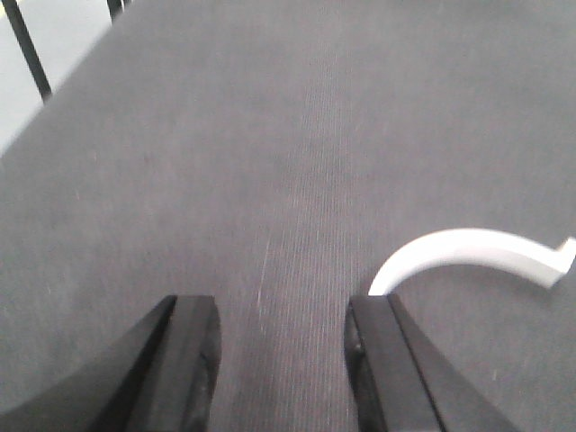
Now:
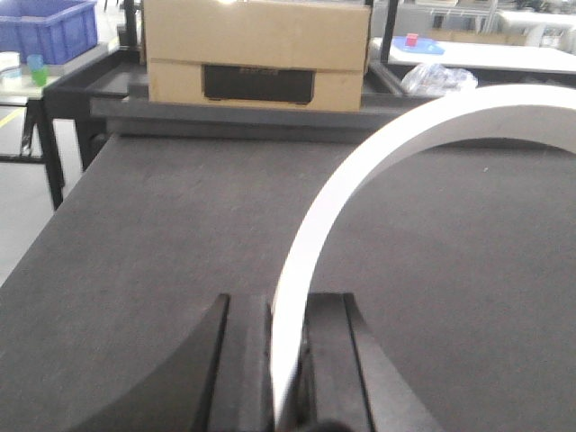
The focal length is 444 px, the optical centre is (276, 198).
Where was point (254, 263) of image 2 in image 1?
[370, 138]
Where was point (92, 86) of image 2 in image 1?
out of view
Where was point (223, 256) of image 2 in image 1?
[323, 122]
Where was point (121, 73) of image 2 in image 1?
out of view
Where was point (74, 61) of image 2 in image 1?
out of view
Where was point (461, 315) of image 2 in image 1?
out of view
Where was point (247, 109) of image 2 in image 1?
out of view
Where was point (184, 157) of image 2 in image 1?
out of view
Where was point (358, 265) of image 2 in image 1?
[540, 158]
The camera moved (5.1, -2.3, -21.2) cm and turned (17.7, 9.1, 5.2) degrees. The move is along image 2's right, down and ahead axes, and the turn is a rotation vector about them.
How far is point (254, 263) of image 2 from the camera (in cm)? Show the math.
In image 1: (370, 138)
Lens distortion: small
Corrected for the turn = (370, 138) rotated by (-17.7, -9.1, -5.2) degrees = (298, 271)
Parallax in x = 298 - 254 = 44 px
Pixels from centre = 298 - 276 = 22 px
Depth = (focal length · move right - pixels from centre · move ahead) / parallax = (444 · 5.1 - 22 · (-21.2)) / 44 = (2264.4 - (-466.4)) / 44 = 2730.8 / 44 = 62.1 cm
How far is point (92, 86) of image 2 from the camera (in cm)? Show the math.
In image 1: out of view, so can't triangulate
Depth by eye ≈ 149.4 cm
